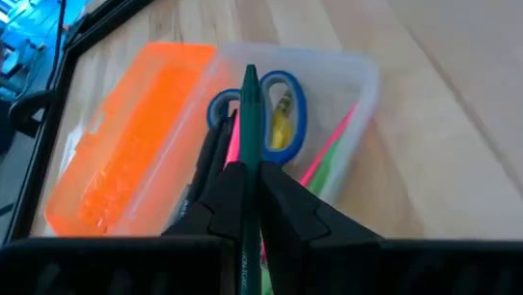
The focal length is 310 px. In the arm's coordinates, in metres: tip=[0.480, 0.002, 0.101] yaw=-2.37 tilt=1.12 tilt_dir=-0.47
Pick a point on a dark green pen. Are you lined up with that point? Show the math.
Dark green pen: pixel (252, 97)
Going straight down, the gripper lands at: (345, 252)
Offset right in the picture ≈ 0.007 m, ignoring height (the point only appears left of the landing spot because of the viewpoint)
Offset up in the picture ≈ 0.025 m
Picture right, in the arm's axes = (cos(yaw), sin(yaw)) = (cos(-2.37), sin(-2.37)) = (-0.717, -0.697)
Picture up, in the arm's axes = (-sin(yaw), cos(yaw)) = (0.697, -0.717)
Move = offset right × picture right + offset up × picture up = 0.007 × (-0.717, -0.697) + 0.025 × (0.697, -0.717) = (0.012, -0.023) m
Target = tip + move = (0.480, 0.002) + (0.012, -0.023) = (0.492, -0.021) m
Length of the move = √(0.012² + (-0.023)²) = 0.026 m
Lined up (within 0.02 m)? 0.026 ≥ 0.02, so no
